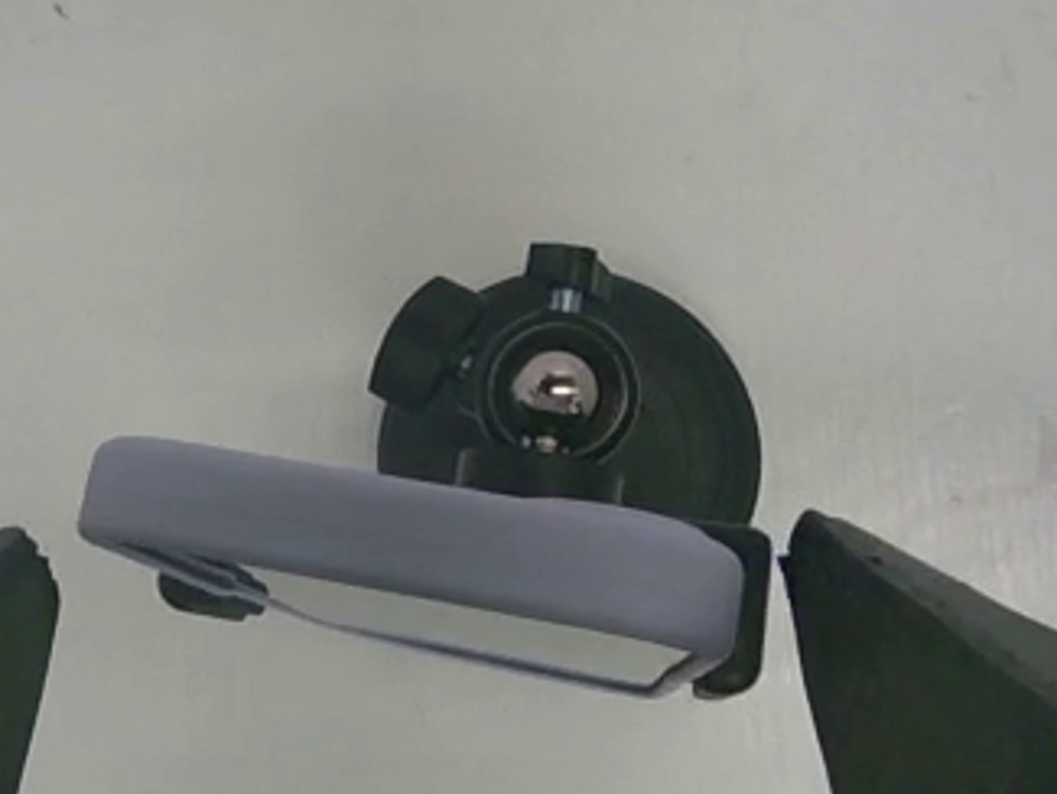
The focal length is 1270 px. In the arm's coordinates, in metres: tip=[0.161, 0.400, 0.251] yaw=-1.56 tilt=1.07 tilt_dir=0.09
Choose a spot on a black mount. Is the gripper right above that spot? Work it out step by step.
Black mount: at (561, 382)
Where the gripper would land: (418, 557)
Offset right in the picture ≈ 0.014 m
Offset up in the picture ≈ 0.034 m
Picture right, in the arm's axes = (cos(yaw), sin(yaw)) = (cos(-1.56), sin(-1.56)) = (0.011, -1.000)
Picture up, in the arm's axes = (-sin(yaw), cos(yaw)) = (1.000, 0.011)
Move = offset right × picture right + offset up × picture up = 0.014 × (0.011, -1.000) + 0.034 × (1.000, 0.011) = (0.034, -0.014) m
Goal = tip + move = (0.161, 0.400) + (0.034, -0.014) = (0.195, 0.386) m
Distance to move = √(0.034² + (-0.014)²) = 0.037 m
Lined up (within 0.02 m)? 0.037 ≥ 0.02, so no
